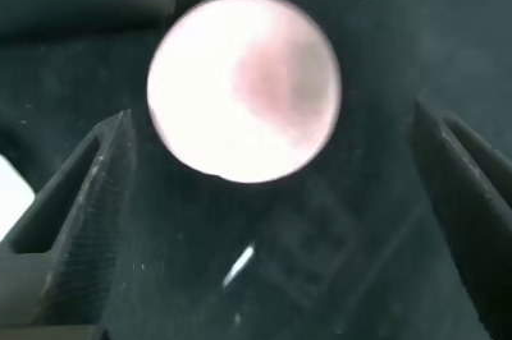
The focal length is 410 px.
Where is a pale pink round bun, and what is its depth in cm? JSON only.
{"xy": [243, 70], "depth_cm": 12.8}
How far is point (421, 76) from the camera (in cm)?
21.0
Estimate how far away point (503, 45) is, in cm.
23.2
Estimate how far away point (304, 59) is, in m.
0.133
